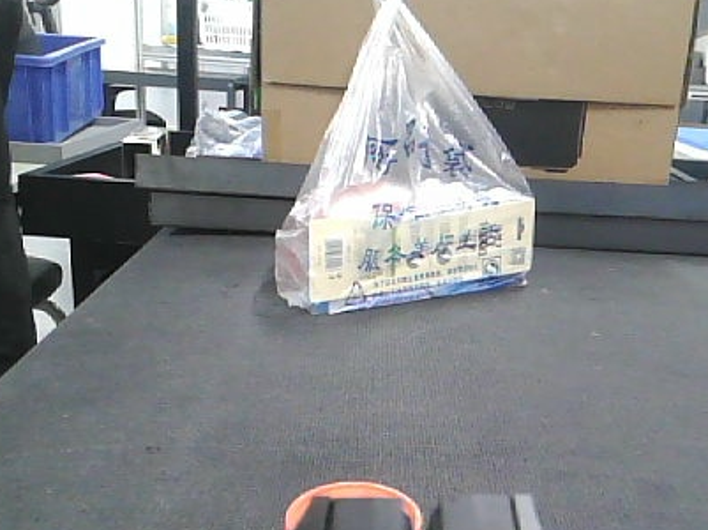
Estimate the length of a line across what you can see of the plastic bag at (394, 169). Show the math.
Real size ≈ 23.7 cm
Edge pixels: (372, 23), (414, 301)
Apparent size = √((414 − 372)² + (301 − 23)²) = 281 px
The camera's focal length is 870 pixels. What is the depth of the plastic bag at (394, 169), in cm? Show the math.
Depth = focal length × real size / apparent size = 870 × 23.7 / 281 = 73.4 cm
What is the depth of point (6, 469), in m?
0.46
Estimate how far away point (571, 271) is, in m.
0.86
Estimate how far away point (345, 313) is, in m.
0.70
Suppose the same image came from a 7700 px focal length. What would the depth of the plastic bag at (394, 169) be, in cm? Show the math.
Depth = focal length × real size / apparent size = 7700 × 23.7 / 281 = 649.4 cm
